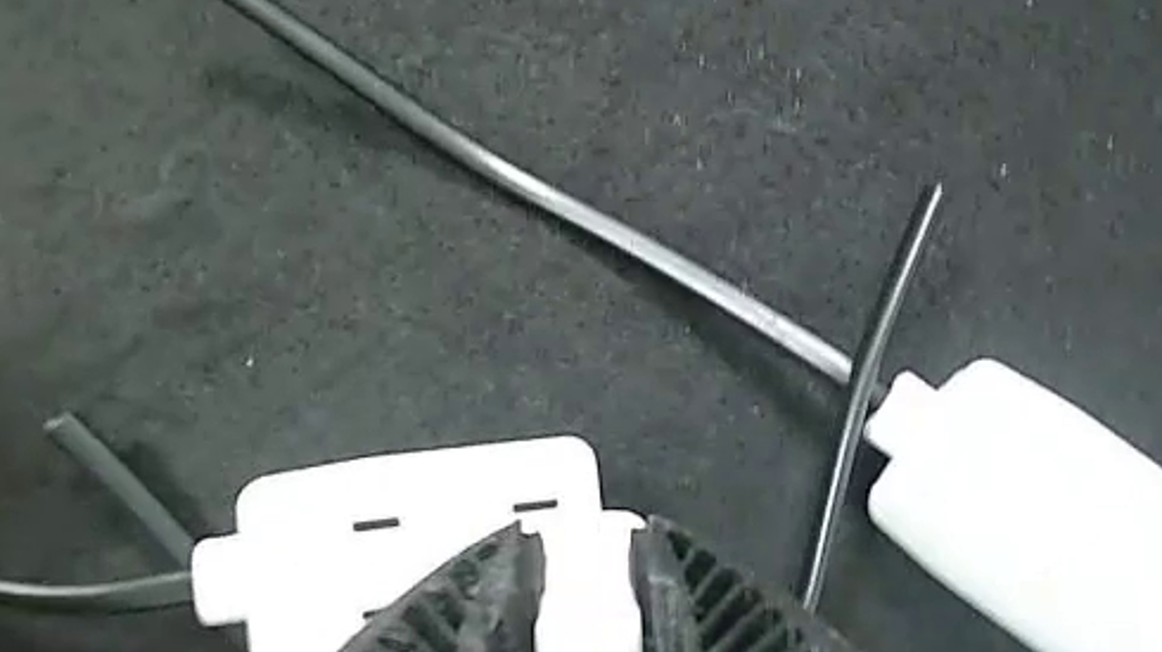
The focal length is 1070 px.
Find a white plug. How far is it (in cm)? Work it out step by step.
Position in the image: (1065, 534)
Endpoints: (977, 607), (1105, 427)
Span in pixels = sqrt((1105 - 977)^2 + (607 - 427)^2) = 221 px
Actual span ≈ 3.3 cm
Depth = focal length * actual span / span in pixels = 1070 * 3.3 / 221 = 16.0 cm
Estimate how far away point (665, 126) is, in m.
0.187
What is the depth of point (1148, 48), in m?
0.201
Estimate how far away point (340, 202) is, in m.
0.178
